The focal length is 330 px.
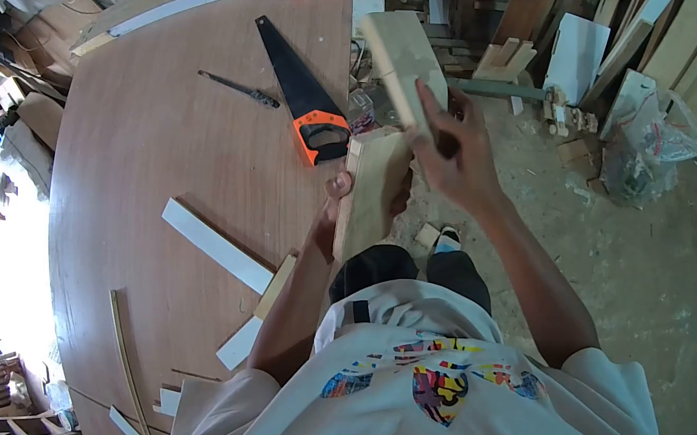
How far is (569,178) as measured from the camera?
4.698ft

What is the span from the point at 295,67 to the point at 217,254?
20.38 inches

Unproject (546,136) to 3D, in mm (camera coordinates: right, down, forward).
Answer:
(1040, -444, 1451)

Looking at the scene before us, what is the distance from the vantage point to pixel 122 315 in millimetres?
809

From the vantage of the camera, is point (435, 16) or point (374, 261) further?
point (435, 16)

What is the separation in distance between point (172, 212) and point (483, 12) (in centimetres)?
163.4

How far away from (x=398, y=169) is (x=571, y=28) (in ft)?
4.96

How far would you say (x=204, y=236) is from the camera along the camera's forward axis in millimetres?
771

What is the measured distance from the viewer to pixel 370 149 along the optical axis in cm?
31.2

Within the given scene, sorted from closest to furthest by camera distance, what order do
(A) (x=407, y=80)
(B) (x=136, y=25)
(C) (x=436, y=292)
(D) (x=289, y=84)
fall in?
(A) (x=407, y=80), (C) (x=436, y=292), (D) (x=289, y=84), (B) (x=136, y=25)

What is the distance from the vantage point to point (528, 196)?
1442 mm

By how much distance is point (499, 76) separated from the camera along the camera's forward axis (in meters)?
1.36

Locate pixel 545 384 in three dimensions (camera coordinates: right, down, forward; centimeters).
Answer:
(20.1, 17.3, 25.7)

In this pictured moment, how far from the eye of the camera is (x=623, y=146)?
1109 millimetres

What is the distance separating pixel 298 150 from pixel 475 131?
0.52 meters

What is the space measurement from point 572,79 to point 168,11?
188.0cm

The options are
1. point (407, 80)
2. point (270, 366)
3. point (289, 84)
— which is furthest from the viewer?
point (289, 84)

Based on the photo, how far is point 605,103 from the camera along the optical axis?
53.25 inches

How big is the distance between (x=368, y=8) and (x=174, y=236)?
0.82 metres

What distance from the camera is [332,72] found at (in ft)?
2.53

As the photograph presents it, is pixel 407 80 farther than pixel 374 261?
No

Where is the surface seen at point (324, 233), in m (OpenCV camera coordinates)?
(-0.030, 0.020, 0.413)
